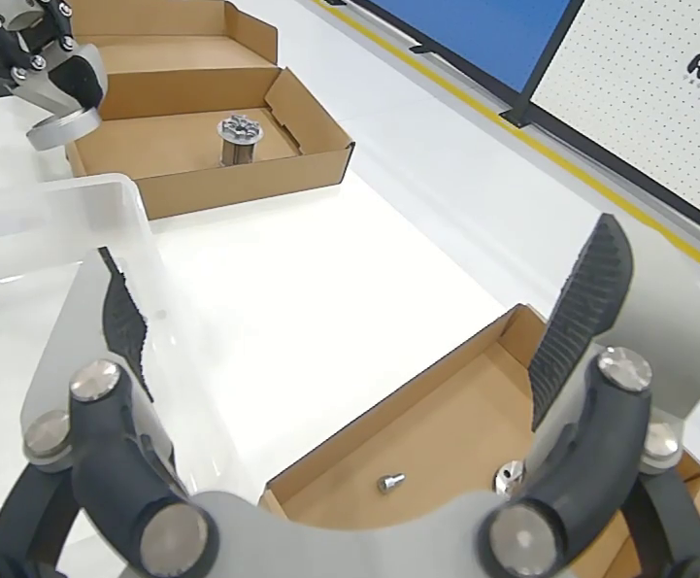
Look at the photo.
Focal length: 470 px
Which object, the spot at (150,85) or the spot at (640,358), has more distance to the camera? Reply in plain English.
Looks like the spot at (150,85).
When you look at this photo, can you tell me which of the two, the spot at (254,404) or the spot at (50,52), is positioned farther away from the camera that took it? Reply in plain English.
Farther: the spot at (254,404)
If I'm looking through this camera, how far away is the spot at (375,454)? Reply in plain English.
Roughly 0.406 m.
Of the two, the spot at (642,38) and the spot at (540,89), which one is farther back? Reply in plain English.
The spot at (540,89), by depth.
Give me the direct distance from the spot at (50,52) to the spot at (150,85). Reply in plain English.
It comes to 0.309 m.
